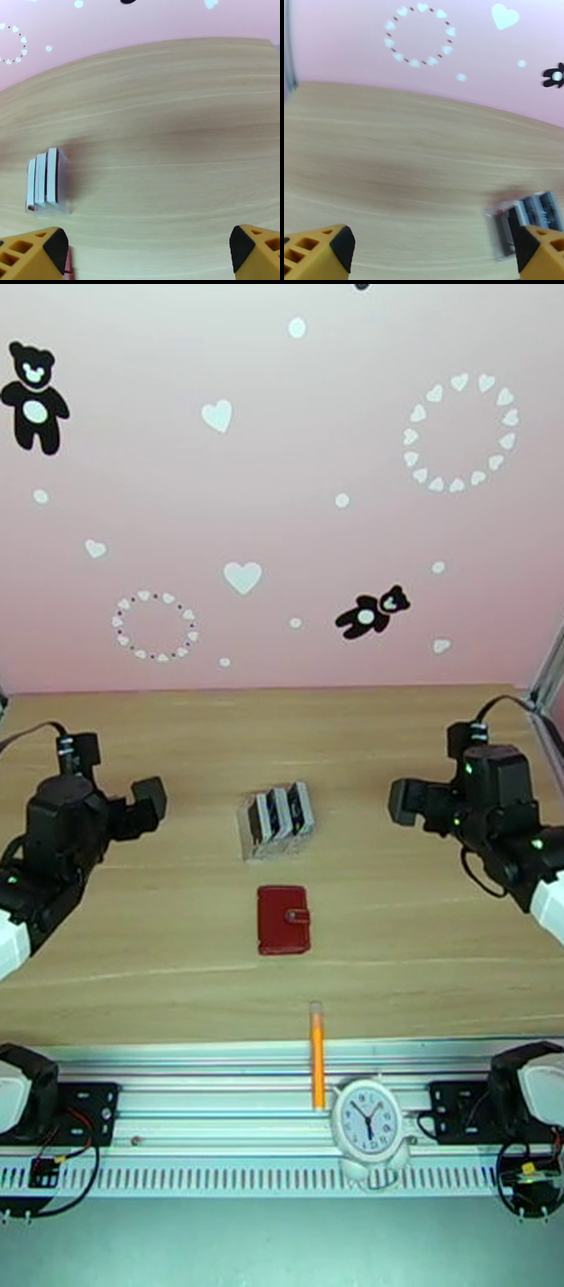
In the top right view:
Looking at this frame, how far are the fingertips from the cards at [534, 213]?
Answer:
Around 275 millimetres to the cards at [534, 213].
